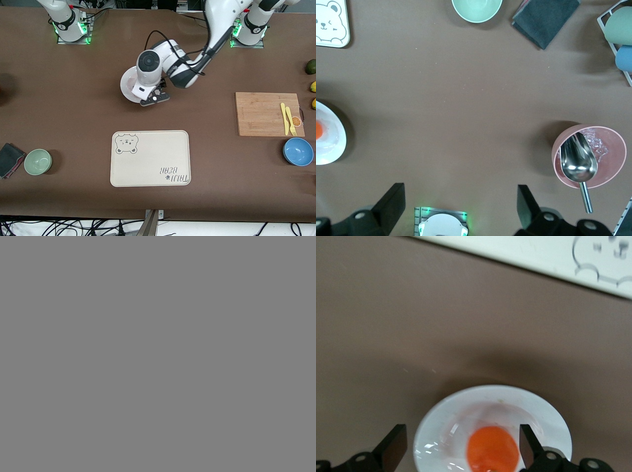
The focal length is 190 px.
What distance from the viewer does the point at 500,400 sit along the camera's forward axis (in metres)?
0.264

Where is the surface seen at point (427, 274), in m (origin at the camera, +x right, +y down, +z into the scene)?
(-0.060, -0.102, 0.238)

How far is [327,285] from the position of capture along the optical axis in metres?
0.242

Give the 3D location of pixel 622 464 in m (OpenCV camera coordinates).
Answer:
(0.243, 0.180, 0.315)

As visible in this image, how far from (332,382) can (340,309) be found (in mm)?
110

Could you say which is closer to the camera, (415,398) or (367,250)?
(367,250)

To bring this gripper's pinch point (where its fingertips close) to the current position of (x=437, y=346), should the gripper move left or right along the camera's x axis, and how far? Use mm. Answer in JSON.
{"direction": "left", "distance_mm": 42}

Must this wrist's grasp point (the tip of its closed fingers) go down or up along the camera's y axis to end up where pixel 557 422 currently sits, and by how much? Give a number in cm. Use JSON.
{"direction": "down", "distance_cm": 3.3}

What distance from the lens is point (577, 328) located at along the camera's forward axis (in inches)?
9.99

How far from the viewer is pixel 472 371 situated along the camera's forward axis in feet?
0.894

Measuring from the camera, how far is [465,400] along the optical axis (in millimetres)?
260

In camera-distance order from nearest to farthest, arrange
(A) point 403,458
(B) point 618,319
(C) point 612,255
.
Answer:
1. (C) point 612,255
2. (B) point 618,319
3. (A) point 403,458

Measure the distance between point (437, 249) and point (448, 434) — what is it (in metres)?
0.248

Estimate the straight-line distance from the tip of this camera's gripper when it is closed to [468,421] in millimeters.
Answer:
119

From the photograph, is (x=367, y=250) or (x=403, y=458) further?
(x=403, y=458)

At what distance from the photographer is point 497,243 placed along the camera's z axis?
0.226 metres

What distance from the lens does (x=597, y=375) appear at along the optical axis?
0.893 feet

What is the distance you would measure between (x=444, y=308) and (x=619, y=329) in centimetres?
23.5

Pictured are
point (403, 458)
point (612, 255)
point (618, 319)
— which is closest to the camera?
point (612, 255)

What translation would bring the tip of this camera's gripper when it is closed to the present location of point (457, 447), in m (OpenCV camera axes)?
(-0.016, 0.076, 0.123)

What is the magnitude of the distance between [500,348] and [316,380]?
0.895 ft

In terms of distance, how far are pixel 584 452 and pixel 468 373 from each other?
0.233 meters

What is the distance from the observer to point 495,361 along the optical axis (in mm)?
268

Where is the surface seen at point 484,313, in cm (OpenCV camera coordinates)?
(1.2, -5.6, 25.0)

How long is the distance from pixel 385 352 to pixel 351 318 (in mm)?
62

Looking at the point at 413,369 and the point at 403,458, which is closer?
the point at 413,369

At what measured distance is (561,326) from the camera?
25.4 cm
